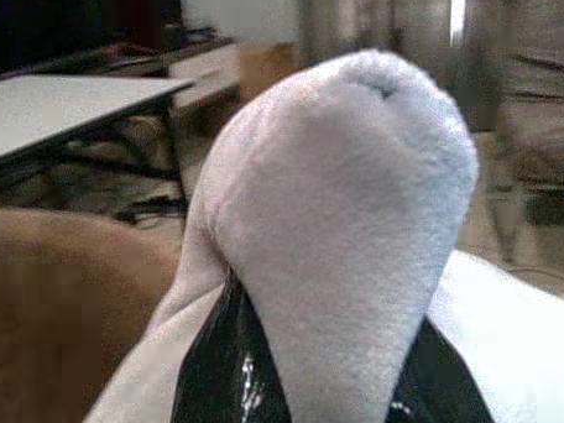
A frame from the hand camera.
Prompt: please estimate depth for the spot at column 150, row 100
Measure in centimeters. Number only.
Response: 103.9

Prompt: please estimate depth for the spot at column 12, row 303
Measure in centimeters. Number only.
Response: 54.7

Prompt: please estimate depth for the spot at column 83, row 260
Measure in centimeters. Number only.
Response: 55.4

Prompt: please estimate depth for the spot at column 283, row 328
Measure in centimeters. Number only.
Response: 6.1

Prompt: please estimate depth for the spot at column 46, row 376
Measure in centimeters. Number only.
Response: 54.0

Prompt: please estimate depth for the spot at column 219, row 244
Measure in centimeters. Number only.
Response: 6.8

